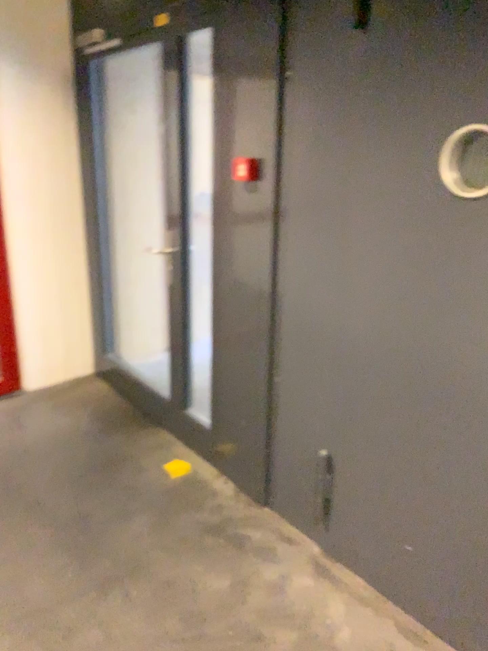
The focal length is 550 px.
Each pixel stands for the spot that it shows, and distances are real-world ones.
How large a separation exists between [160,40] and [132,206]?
3.87ft

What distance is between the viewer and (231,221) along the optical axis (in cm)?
243

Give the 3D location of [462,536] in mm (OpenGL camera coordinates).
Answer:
(690, -685, -1723)

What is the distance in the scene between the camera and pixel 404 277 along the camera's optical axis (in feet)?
5.74

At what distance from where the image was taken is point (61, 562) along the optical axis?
213 centimetres

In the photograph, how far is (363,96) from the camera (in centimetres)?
177

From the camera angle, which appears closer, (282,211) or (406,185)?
(406,185)

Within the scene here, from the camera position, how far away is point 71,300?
12.2 ft

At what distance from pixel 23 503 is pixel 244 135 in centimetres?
188

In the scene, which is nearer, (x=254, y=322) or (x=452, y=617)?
(x=452, y=617)

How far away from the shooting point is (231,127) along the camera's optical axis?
7.57ft

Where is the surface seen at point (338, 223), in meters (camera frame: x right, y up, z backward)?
(0.34, 0.33, -1.94)

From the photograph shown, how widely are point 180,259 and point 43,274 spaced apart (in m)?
1.17

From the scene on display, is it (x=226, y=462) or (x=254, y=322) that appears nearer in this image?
(x=254, y=322)

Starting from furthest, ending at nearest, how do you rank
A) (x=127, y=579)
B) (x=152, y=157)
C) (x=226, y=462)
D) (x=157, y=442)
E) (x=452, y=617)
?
(x=152, y=157) > (x=157, y=442) > (x=226, y=462) > (x=127, y=579) > (x=452, y=617)

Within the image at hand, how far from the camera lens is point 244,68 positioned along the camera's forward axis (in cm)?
218

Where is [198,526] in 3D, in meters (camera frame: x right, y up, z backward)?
(-0.19, -0.89, -2.36)

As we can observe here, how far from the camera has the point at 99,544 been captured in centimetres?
224

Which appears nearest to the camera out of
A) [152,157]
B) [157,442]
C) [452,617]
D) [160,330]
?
[452,617]

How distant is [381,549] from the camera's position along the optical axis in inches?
79.4

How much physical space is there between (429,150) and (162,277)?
2709mm

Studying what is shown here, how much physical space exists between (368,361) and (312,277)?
0.39 metres

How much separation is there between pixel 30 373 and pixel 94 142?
155 cm
